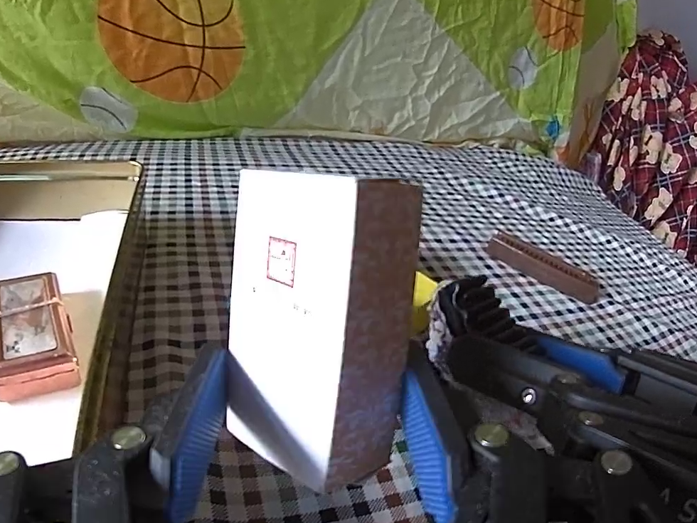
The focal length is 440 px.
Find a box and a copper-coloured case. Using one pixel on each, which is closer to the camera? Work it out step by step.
Box: pixel (323, 265), depth ≈ 8.8 cm
Copper-coloured case: pixel (31, 358), depth ≈ 15.2 cm
Comparison: 8.8 < 15.2
Answer: box
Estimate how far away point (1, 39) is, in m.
0.32
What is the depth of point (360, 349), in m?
0.09
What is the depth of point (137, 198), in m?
0.23
